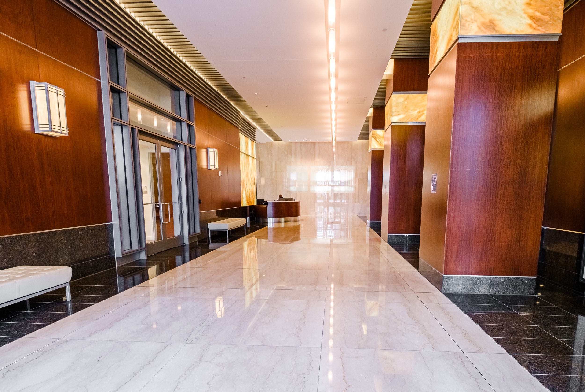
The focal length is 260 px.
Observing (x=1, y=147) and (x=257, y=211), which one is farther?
(x=257, y=211)

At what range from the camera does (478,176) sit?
3.51m

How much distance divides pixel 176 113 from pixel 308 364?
709cm

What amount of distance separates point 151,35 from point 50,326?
19.1ft

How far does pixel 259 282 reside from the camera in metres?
4.03

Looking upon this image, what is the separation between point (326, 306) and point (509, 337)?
1823 mm

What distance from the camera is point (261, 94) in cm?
802

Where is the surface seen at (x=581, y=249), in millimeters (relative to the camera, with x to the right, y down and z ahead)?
(4458, 819, 3982)

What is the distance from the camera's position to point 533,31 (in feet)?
10.9

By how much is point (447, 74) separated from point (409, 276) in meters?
3.16

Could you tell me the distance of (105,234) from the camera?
4707 millimetres

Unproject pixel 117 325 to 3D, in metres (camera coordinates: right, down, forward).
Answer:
(-1.89, 1.39, 2.78)

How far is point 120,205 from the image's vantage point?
498 centimetres

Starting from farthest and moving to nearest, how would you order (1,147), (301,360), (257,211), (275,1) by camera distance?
(257,211) > (275,1) > (1,147) > (301,360)

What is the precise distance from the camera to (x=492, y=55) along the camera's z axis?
340 centimetres

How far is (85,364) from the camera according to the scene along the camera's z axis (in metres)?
2.14

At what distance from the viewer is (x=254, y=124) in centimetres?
1438

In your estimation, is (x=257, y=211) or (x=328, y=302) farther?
(x=257, y=211)

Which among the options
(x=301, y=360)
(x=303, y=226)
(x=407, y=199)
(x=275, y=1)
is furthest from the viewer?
(x=303, y=226)

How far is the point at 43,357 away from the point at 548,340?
464 cm

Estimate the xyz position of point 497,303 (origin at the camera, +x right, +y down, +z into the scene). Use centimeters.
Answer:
(264, 138, 331)

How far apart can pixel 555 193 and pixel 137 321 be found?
6.63 m

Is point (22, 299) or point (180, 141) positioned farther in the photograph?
point (180, 141)
